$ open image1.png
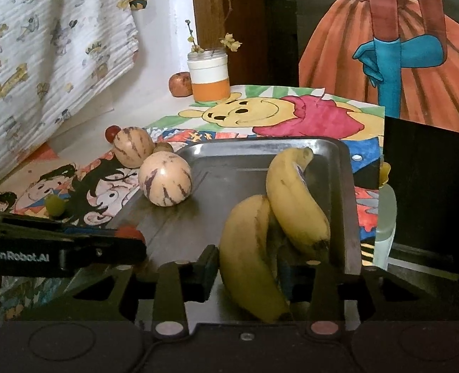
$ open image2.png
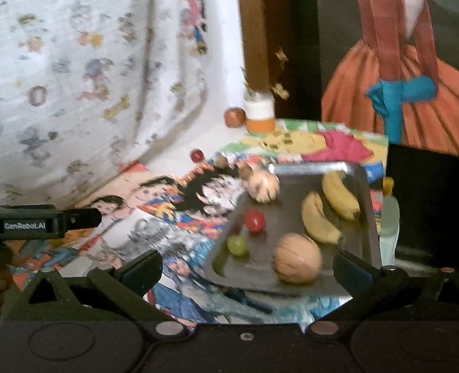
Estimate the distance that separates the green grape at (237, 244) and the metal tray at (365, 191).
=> Close to 21.3 cm.
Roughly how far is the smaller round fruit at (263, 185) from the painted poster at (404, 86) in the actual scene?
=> About 66.8 cm apart.
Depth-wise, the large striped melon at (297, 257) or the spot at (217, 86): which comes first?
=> The large striped melon at (297, 257), I think.
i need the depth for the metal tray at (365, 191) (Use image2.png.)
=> Around 36.9 cm.
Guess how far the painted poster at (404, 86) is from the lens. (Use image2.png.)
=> About 68.0 cm from the camera.
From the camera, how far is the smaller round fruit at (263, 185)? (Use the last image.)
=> Approximately 40.2 cm.
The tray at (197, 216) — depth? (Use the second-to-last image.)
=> The tray at (197, 216) sits about 23.4 cm away.
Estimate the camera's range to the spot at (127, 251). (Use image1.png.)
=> 16.5 cm or so.
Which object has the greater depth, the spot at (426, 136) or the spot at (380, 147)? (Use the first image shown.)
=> The spot at (426, 136) is further.
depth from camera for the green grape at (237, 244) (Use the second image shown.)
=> 32.1 cm from the camera.
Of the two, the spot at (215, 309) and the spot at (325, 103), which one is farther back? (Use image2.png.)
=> the spot at (325, 103)
